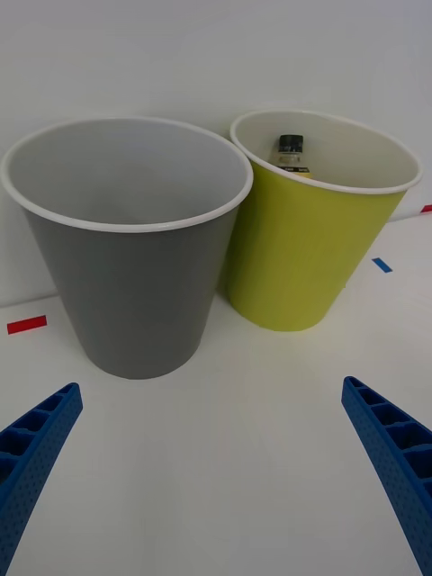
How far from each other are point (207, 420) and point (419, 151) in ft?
1.936

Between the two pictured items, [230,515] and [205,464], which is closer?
[230,515]

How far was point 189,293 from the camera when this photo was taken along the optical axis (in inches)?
12.49

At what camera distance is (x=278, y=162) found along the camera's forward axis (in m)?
0.455

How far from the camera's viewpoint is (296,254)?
0.376 meters

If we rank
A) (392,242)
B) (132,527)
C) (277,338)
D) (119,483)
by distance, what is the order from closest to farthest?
(132,527) < (119,483) < (277,338) < (392,242)

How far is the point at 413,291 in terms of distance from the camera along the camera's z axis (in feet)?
1.895

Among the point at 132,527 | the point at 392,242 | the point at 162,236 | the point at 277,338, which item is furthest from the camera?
the point at 392,242

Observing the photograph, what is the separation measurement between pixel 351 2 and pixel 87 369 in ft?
1.704

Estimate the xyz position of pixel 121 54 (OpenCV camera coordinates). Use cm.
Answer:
(-9.0, -22.9, 34.0)

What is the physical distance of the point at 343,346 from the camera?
476 mm

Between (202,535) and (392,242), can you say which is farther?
(392,242)

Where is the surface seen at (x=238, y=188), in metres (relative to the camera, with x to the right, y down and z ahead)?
(0.021, -0.093, 0.323)

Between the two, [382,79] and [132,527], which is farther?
[382,79]

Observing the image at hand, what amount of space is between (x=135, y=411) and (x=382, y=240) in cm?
55.2

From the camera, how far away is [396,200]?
1.125 ft

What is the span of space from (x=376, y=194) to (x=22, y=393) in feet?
1.342

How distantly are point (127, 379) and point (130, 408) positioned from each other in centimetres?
3.7

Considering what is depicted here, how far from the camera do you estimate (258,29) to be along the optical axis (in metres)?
0.377

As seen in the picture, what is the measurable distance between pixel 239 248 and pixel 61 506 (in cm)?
31.7

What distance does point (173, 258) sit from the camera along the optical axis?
10.54 inches

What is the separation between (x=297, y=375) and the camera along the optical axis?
1.422 ft

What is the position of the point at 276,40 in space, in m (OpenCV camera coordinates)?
(0.069, -0.280, 0.392)
